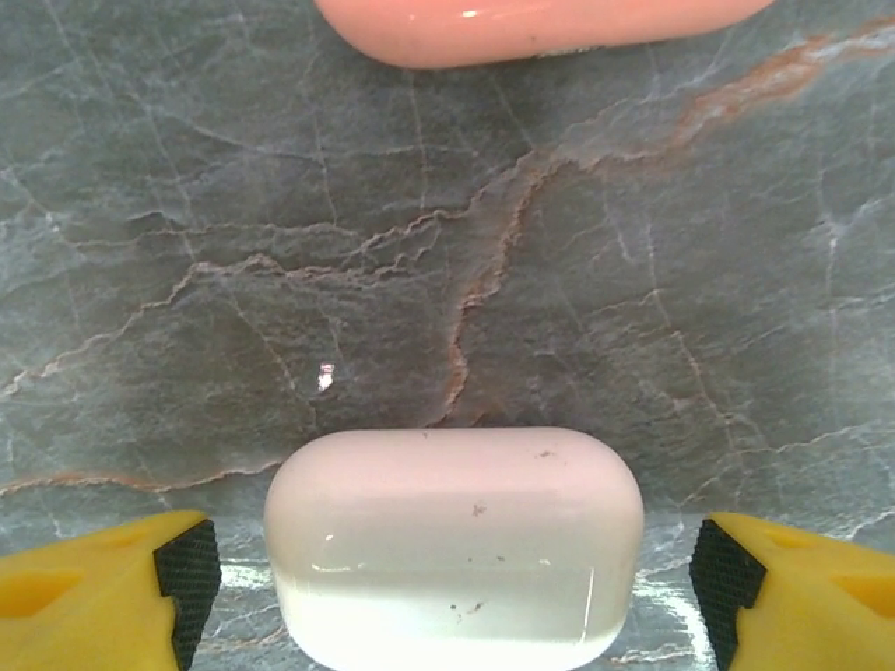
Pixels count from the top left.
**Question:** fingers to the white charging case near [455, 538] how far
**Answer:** 1.5 centimeters

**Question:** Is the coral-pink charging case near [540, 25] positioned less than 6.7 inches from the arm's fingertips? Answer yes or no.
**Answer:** yes

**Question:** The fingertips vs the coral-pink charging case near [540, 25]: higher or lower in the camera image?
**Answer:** lower

